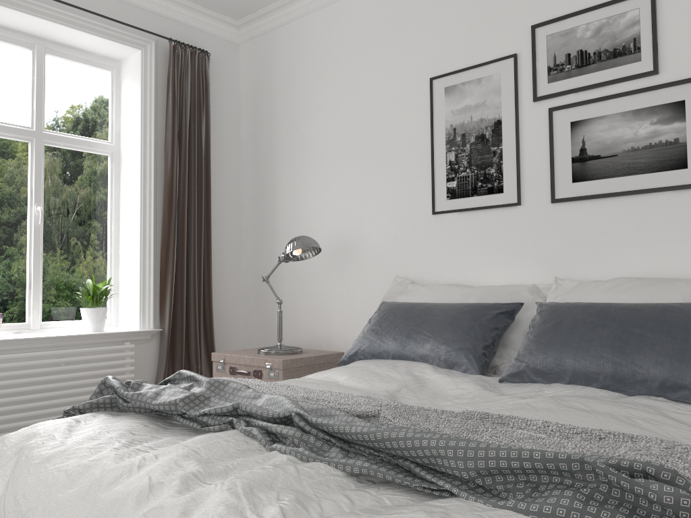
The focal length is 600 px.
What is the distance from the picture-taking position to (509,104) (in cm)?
319

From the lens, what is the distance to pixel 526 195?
312 cm

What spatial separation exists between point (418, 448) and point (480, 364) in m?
1.32

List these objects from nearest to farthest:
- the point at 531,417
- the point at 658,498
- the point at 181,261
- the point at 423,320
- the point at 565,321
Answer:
the point at 658,498 < the point at 531,417 < the point at 565,321 < the point at 423,320 < the point at 181,261

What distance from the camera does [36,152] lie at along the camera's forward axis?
3.88 m

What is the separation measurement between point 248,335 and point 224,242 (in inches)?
29.0

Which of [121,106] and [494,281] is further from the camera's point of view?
[121,106]

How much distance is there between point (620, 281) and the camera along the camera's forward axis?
2.57 meters

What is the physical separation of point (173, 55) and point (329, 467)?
3.62m

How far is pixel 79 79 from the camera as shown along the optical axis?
4.15 m

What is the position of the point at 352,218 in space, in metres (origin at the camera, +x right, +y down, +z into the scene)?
(0.05, -0.27, 3.92)

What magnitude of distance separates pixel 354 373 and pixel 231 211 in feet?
7.76

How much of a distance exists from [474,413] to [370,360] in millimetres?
1182

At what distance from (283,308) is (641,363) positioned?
8.83ft

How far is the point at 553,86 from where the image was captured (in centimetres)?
303

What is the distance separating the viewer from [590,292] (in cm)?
261

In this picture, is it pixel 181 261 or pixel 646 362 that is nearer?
pixel 646 362

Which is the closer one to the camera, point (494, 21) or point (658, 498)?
point (658, 498)

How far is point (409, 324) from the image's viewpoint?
285cm

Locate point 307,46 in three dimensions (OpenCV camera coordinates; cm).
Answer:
(-27, -151, 425)

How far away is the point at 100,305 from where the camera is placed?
13.0ft

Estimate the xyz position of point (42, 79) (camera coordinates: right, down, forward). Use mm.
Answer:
(-1992, -1181, 3930)

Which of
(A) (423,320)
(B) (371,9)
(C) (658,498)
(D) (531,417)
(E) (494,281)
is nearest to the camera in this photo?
(C) (658,498)
